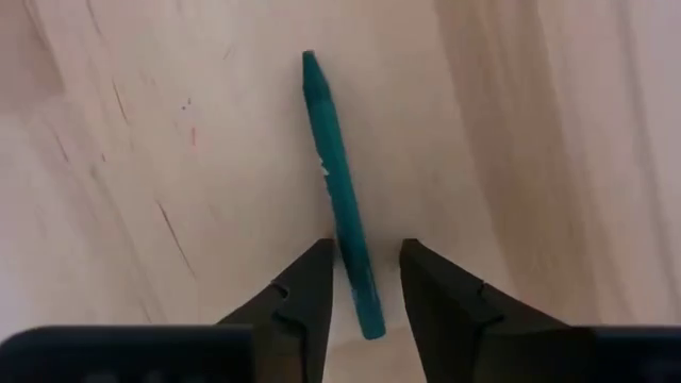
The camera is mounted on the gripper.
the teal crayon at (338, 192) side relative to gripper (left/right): left
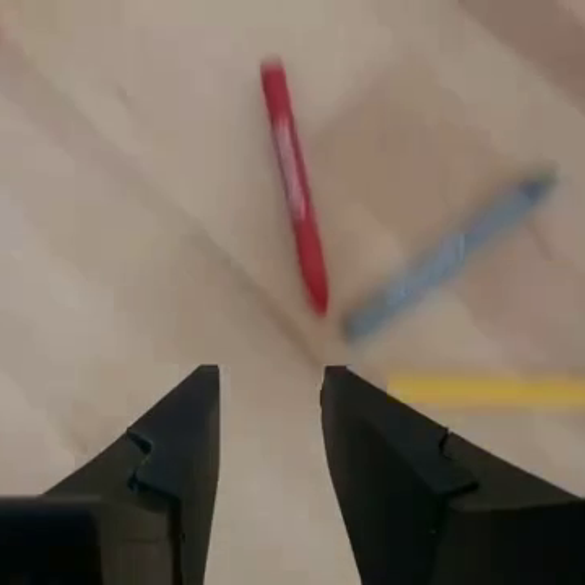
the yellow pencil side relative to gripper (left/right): right
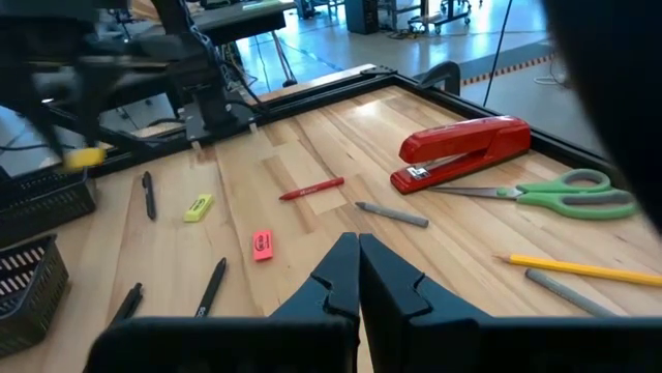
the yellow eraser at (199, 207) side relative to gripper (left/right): left
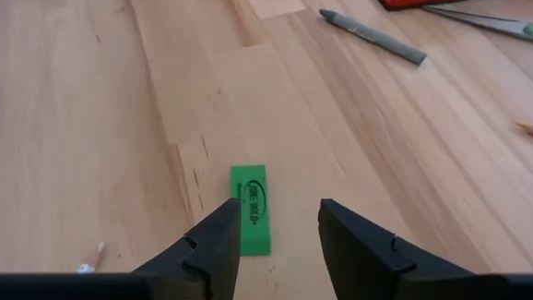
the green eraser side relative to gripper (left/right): left
